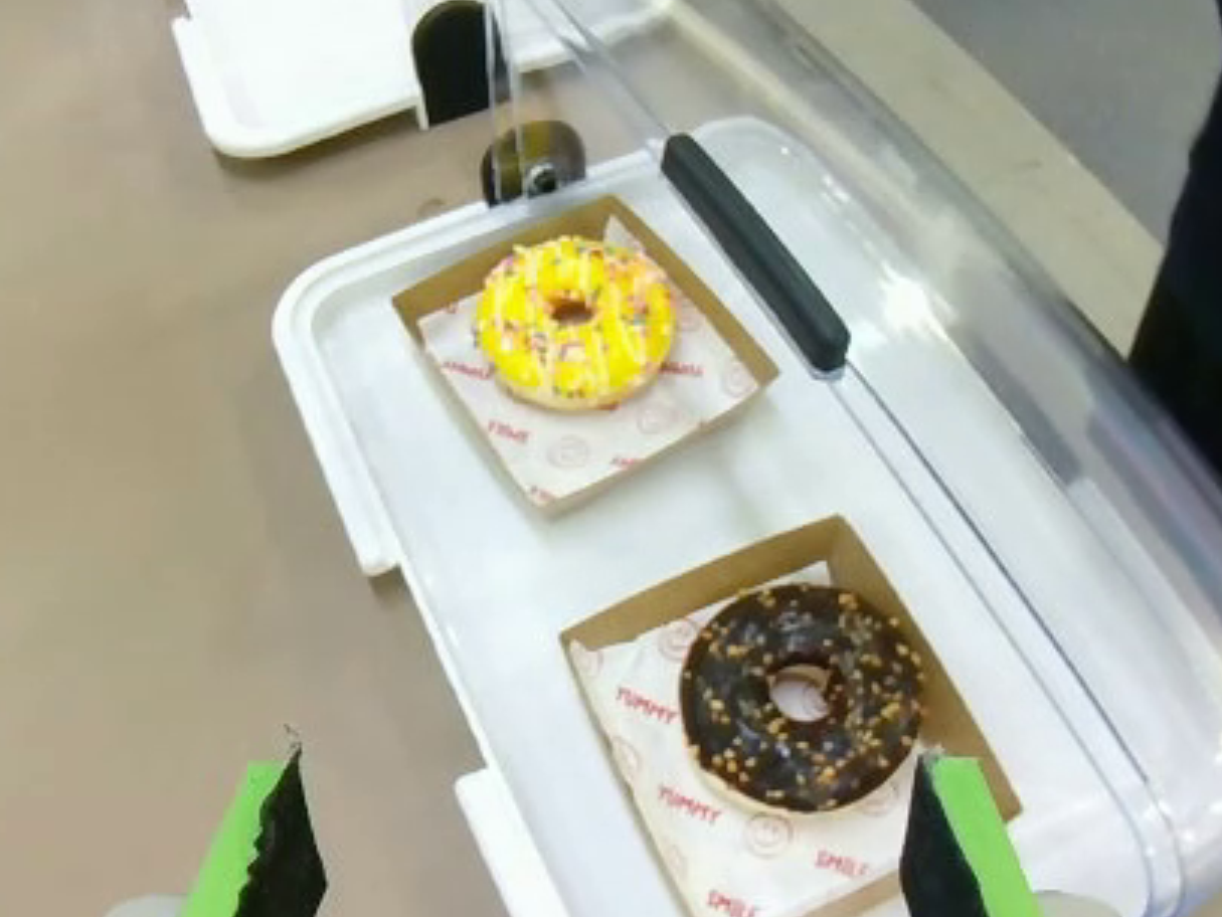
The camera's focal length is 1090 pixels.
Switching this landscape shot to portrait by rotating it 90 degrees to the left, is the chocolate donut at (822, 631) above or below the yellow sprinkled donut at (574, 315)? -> above
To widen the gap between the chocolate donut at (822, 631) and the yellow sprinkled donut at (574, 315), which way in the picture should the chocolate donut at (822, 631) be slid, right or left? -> right
